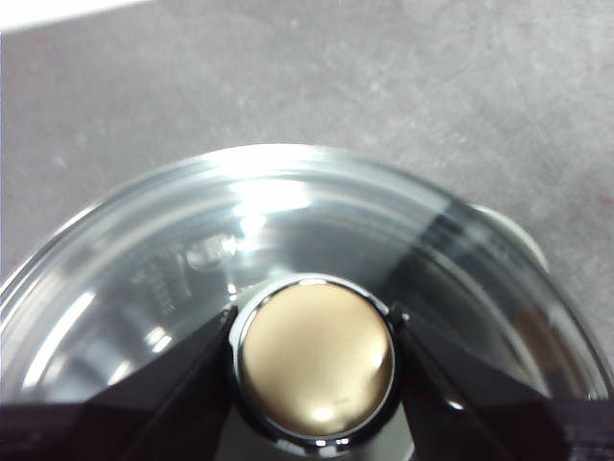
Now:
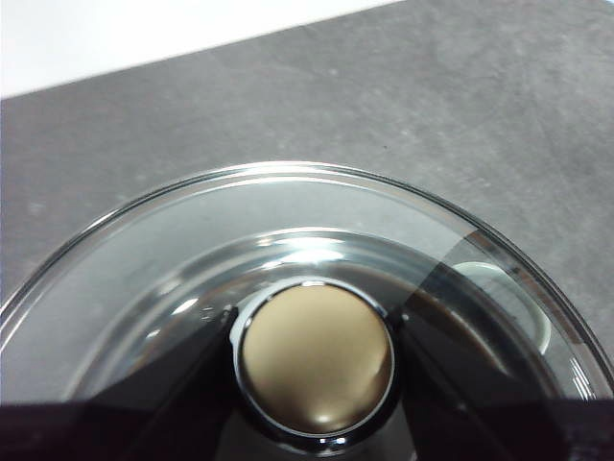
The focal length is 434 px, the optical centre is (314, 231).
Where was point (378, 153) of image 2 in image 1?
[347, 108]
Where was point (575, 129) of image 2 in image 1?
[549, 82]
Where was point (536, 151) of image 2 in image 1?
[511, 104]
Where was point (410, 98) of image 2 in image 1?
[378, 51]
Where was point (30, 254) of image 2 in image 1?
out of view
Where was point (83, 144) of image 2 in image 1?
[11, 103]
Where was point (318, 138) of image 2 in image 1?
[280, 94]
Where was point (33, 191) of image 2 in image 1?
out of view
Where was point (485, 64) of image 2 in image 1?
[455, 17]
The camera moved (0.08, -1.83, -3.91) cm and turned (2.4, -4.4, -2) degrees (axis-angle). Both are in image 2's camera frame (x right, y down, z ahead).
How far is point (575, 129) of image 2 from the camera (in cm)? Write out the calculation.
Match in image 1: (549, 82)
Lens distortion: small
Without the rotation = (549, 82) rotated by (-2.4, 4.4, 2) degrees = (596, 105)
Disparity in y = 105 - 129 = -24 px
Pixels from centre = 105 - 231 = -126 px
Depth = (focal length × move down - pixels from centre × move ahead) / disparity = (434 × (-1.83) - (-126) × (-3.91)) / (-24) = (-794.22 - 492.66) / (-24) = -1286.88 / (-24) = 53.6 cm
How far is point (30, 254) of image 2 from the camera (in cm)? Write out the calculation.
Match in image 1: out of view, so can't triangulate
Estimated depth ≈ 40.5 cm
